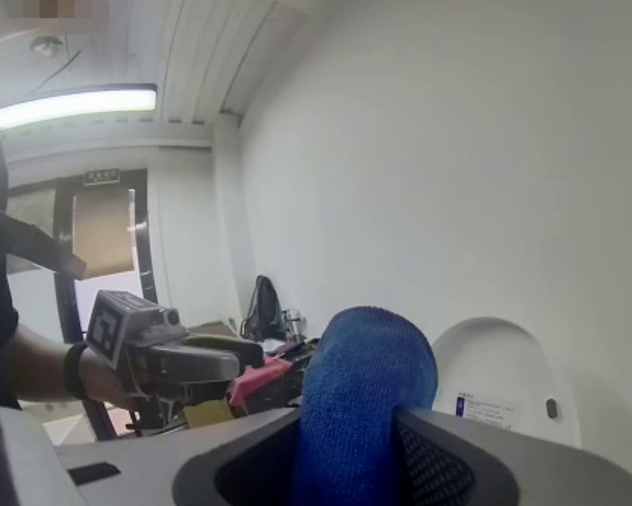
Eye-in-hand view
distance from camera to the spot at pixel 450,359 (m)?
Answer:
0.42m
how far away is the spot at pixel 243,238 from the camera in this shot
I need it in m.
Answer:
1.69m
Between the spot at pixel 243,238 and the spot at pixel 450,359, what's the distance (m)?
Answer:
1.56m
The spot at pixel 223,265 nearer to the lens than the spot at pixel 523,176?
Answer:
nope
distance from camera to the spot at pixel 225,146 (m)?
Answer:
1.75m
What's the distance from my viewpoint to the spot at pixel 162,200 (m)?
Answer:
1.67m
